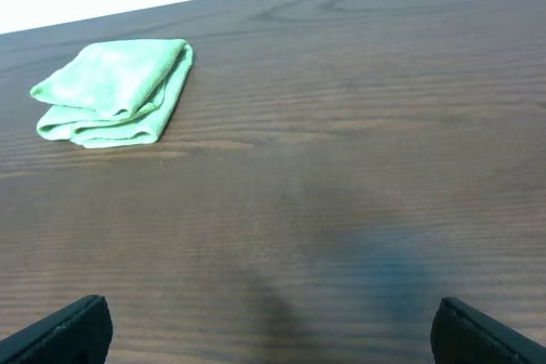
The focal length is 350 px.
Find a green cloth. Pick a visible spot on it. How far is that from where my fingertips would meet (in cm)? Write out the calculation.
Where the fingertips would meet: pixel (264, 315), depth: about 9.5 cm
Green cloth: pixel (112, 92), depth: about 35.3 cm
Ahead = object depth - fingertip depth = 35.3 - 9.5 = 25.8 cm
Right of the fingertips: about -15.7 cm
Down from the fingertips: about -13.3 cm
Total distance = sqrt(ahead^2 + right^2 + down^2) = sqrt(25.8^2 + (-15.7)^2 + (-13.3)^2) = 33.0 cm
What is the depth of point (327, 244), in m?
0.24
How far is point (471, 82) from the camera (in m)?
0.32
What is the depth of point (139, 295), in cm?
23.7
